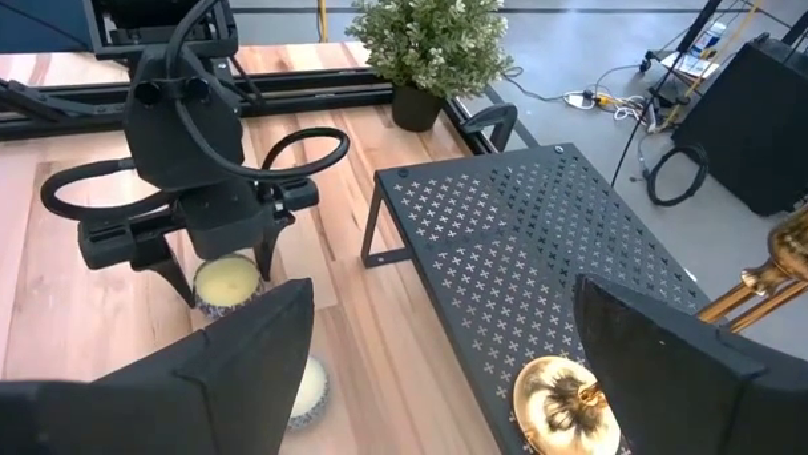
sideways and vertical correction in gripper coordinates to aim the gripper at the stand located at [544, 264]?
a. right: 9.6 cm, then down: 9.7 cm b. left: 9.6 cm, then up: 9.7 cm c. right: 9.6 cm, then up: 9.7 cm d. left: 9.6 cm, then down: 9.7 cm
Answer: a.
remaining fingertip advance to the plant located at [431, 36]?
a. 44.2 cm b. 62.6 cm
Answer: a.
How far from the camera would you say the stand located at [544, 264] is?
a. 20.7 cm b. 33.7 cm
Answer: b.
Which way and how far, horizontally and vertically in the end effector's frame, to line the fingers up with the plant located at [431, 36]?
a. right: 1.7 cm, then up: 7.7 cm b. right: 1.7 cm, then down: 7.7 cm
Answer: a.
